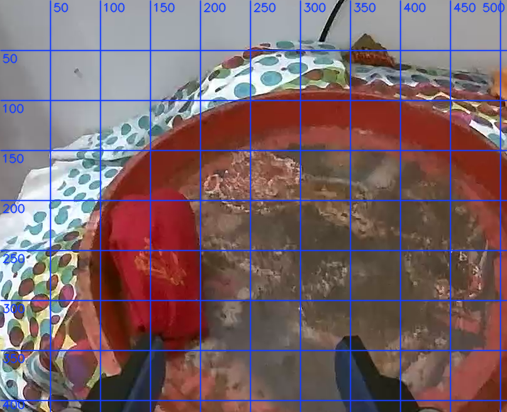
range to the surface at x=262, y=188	31.0 centimetres.
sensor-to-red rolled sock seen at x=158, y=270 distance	19.8 centimetres.
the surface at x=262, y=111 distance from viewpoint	35.5 centimetres.
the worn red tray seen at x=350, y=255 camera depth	25.1 centimetres.
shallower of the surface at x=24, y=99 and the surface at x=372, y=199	The surface at x=372, y=199.
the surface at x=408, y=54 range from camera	47.5 centimetres.
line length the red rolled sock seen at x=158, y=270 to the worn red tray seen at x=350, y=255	12.6 centimetres.
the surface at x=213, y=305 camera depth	23.3 centimetres.
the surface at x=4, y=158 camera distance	87.5 centimetres.
